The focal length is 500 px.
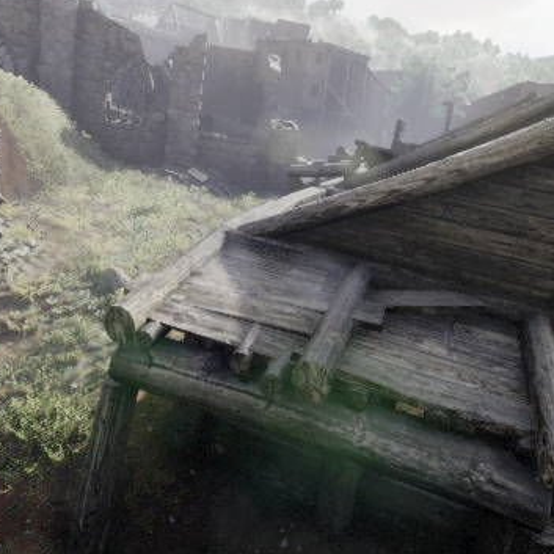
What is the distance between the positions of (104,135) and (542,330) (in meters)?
20.8

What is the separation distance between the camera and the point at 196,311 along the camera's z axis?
5.99 m

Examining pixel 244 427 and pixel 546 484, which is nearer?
pixel 546 484

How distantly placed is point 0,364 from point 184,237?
251 inches

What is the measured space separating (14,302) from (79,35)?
1459 centimetres

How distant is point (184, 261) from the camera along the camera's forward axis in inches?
262

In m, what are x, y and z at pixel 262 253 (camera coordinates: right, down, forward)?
(-0.19, -0.39, 7.28)

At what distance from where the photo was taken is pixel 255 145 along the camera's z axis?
23.2m

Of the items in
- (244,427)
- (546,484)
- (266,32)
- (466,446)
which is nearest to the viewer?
(546,484)

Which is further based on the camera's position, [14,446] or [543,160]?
[14,446]

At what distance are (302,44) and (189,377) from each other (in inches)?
1636

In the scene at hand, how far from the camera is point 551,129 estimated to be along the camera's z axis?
526 cm

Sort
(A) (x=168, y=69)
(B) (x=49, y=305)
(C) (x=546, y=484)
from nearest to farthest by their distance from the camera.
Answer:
(C) (x=546, y=484) < (B) (x=49, y=305) < (A) (x=168, y=69)

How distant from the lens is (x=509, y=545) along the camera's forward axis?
16.0ft

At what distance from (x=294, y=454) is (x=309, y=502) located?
0.76 metres

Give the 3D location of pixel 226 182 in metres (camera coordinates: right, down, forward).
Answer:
(-2.30, -4.50, 23.10)

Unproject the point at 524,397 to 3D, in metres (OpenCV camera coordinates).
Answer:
(2.47, 1.16, 5.09)

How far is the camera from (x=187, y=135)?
22358 mm

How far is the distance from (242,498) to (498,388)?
14.8ft

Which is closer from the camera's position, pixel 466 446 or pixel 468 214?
pixel 466 446

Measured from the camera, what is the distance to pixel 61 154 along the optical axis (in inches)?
667

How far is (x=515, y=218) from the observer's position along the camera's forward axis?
5.96 meters

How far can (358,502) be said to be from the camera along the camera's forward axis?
767 centimetres
